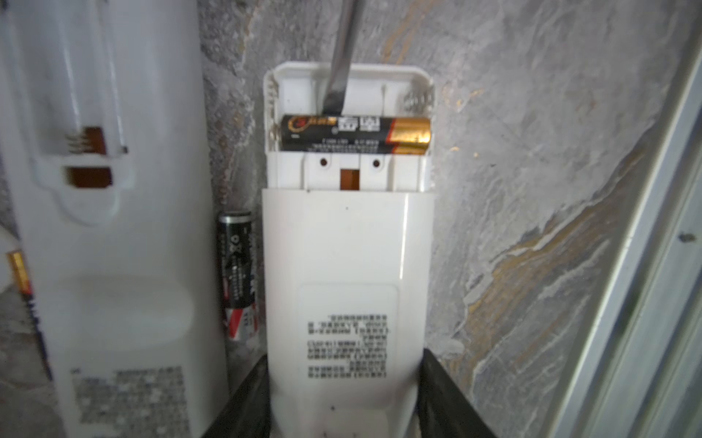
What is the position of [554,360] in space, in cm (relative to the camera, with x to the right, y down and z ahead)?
(9.2, 5.4, 10.6)

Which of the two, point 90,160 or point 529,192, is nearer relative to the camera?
point 90,160

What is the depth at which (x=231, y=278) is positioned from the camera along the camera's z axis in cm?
8.1

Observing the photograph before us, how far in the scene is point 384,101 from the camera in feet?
0.26

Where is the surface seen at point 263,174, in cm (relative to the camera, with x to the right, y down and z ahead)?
(-2.7, -1.7, 8.4)

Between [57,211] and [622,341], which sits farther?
[622,341]

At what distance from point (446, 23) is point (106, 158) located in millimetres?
108

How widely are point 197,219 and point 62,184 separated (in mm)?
33

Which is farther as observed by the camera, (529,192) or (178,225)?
(529,192)

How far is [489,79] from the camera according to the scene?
8.5 cm

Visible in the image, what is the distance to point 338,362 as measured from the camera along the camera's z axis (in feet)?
0.26

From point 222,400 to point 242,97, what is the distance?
99 millimetres

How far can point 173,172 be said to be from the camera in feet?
0.22

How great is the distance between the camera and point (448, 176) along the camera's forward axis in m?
0.09

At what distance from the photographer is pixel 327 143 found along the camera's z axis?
0.237 ft

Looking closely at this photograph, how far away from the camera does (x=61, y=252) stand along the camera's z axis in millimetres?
67

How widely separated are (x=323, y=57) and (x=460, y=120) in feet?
0.17
